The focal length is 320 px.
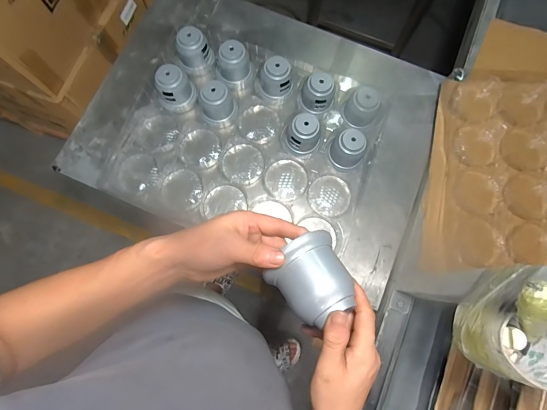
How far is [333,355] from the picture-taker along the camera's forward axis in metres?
0.303

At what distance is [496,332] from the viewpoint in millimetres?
301

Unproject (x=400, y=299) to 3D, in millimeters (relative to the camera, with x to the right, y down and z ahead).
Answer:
(260, 195, 654)

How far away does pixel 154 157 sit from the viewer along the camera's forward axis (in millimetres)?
735

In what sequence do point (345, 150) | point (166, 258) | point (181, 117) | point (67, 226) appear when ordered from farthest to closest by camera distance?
point (67, 226)
point (181, 117)
point (345, 150)
point (166, 258)

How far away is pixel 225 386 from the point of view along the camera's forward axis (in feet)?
1.107

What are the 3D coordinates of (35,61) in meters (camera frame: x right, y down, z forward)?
(-0.671, -0.403, 0.897)

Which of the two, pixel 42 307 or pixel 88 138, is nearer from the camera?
pixel 42 307

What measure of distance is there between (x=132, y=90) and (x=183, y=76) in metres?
0.187

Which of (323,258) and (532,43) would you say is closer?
(323,258)

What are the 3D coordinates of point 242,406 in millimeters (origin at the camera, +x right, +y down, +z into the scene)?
(-31, 203, 322)

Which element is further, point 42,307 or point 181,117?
point 181,117

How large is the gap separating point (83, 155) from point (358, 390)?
769 mm

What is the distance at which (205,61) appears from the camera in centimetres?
78.5

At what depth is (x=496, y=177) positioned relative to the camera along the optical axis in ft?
2.313

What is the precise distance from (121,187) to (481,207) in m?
0.799

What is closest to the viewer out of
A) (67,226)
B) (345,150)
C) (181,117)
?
(345,150)

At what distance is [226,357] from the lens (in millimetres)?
393

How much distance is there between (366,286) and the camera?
70.0 cm

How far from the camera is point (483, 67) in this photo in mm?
771

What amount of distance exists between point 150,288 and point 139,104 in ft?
1.802

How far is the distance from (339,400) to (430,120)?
28.45 inches

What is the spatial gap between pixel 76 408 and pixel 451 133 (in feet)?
2.679
